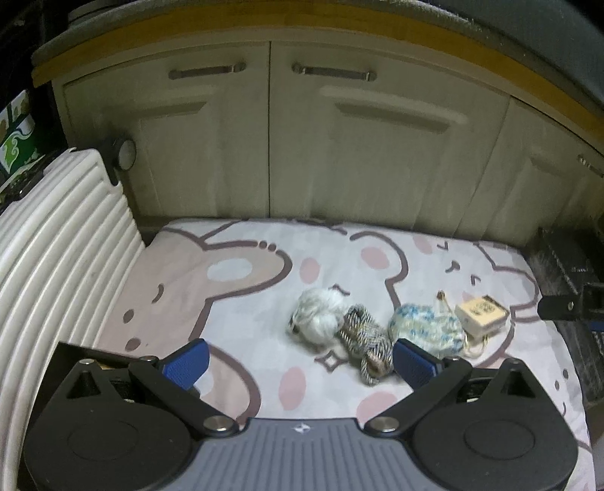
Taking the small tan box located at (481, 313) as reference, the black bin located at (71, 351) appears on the left side in the photo.
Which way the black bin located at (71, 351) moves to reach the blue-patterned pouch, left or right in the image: right.
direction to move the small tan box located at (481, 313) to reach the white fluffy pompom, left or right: left
